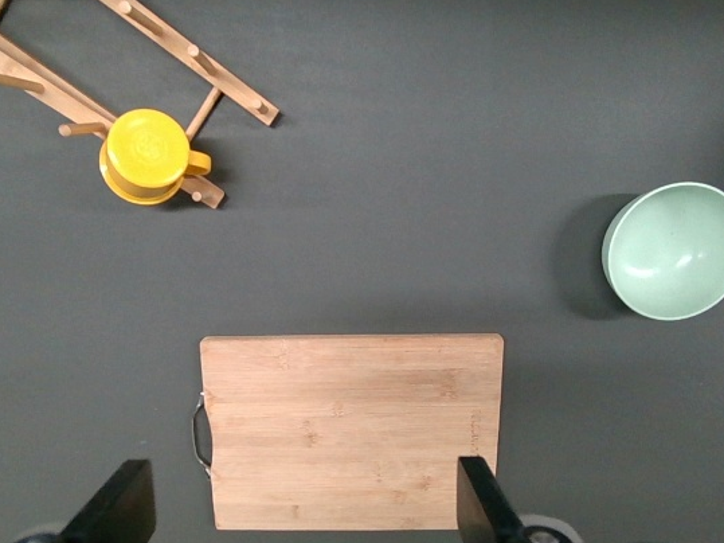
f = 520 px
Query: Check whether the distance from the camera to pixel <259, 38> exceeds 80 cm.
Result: no
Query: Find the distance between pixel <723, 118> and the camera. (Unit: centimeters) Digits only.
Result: 54.5
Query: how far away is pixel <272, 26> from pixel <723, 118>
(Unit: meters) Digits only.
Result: 0.462
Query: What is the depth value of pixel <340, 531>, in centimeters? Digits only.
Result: 61.5
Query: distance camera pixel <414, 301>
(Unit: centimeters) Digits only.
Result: 56.9
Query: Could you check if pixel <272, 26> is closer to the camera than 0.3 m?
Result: no
